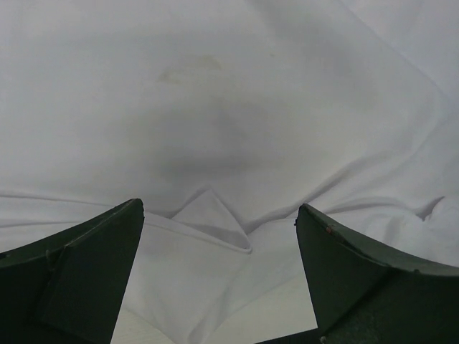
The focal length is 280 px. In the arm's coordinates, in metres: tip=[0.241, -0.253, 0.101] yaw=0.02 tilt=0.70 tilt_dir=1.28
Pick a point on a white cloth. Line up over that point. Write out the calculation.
White cloth: pixel (267, 107)
Where the gripper would land: (197, 173)
Error right in the image: about 0.057 m
Error up in the image: about 0.053 m
Image right, in the arm's axes = (cos(yaw), sin(yaw)) = (cos(0.02), sin(0.02)) = (1.000, 0.020)
Image up, in the arm's axes = (-sin(yaw), cos(yaw)) = (-0.020, 1.000)
Move = error right * image right + error up * image up = 0.057 * (1.000, 0.020) + 0.053 * (-0.020, 1.000) = (0.056, 0.054) m
Target = tip + move = (0.241, -0.253) + (0.056, 0.054) = (0.297, -0.199) m
Length of the move = sqrt(0.056^2 + 0.054^2) = 0.078 m
Lined up already (within 0.02 m)? 0.078 >= 0.02, so no
